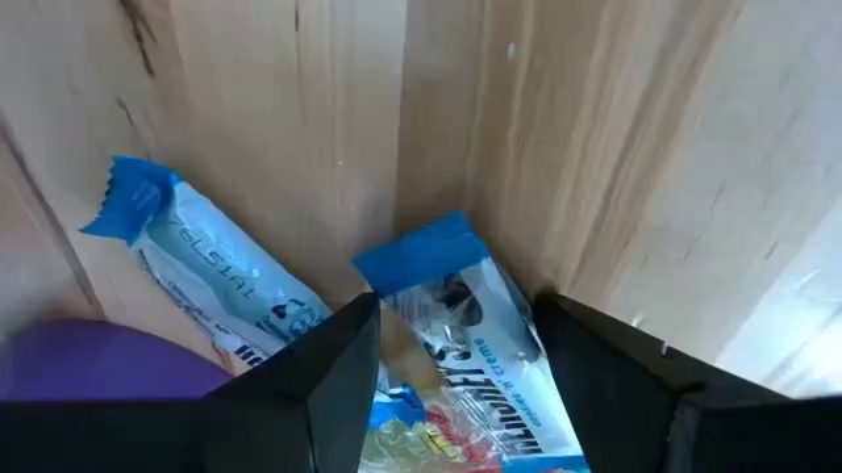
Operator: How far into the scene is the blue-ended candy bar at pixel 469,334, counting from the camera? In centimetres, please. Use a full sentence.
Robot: The blue-ended candy bar at pixel 469,334 lies at roughly 9.1 cm from the camera.
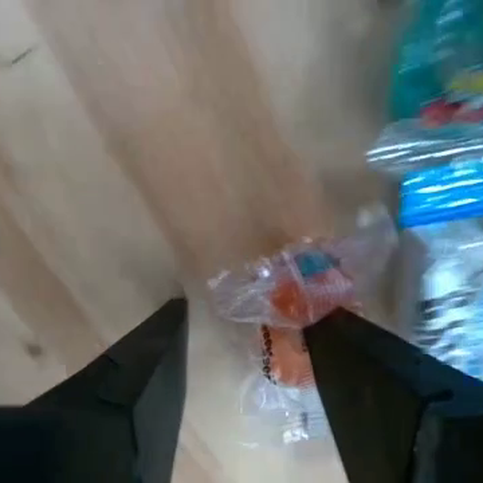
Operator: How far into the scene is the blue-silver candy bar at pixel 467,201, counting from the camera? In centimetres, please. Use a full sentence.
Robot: The blue-silver candy bar at pixel 467,201 lies at roughly 7.4 cm from the camera.
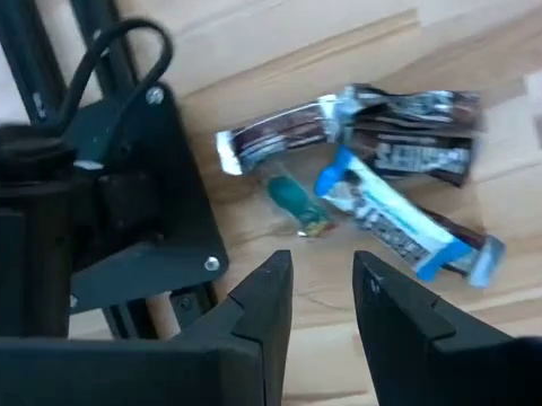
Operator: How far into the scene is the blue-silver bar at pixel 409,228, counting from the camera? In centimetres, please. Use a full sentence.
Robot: The blue-silver bar at pixel 409,228 lies at roughly 20.3 cm from the camera.
